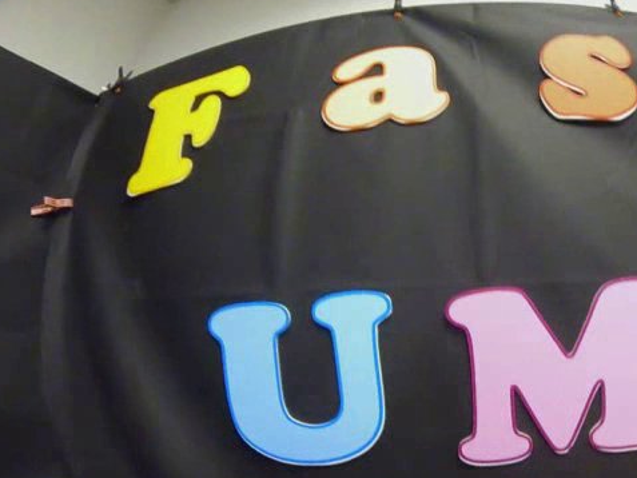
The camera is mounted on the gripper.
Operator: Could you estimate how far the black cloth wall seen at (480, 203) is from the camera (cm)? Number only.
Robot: 64.0
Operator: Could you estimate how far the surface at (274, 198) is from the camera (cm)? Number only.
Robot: 77.7
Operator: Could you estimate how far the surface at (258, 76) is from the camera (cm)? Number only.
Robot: 91.4
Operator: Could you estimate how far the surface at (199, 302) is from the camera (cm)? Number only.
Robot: 77.3
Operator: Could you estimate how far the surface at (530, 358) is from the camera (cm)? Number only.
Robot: 52.9
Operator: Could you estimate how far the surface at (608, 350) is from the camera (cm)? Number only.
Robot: 48.8
